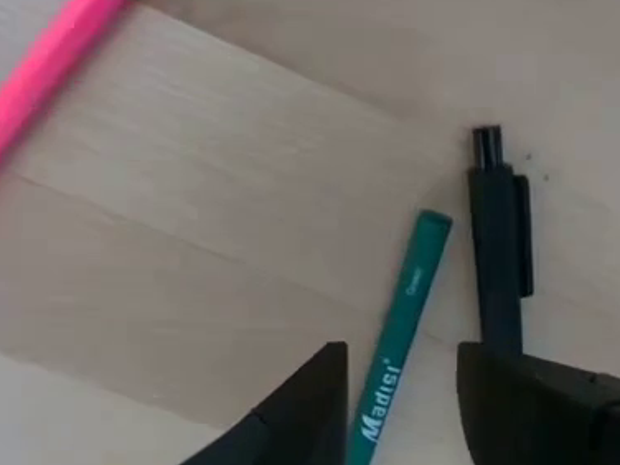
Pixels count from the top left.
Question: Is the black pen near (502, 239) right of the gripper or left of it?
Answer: Right!

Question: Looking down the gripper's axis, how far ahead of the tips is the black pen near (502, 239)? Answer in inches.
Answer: About 1.2 in along the axis.

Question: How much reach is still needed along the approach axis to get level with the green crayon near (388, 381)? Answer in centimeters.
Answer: The green crayon near (388, 381): 2.7 cm.

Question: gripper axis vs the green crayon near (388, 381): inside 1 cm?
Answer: No.

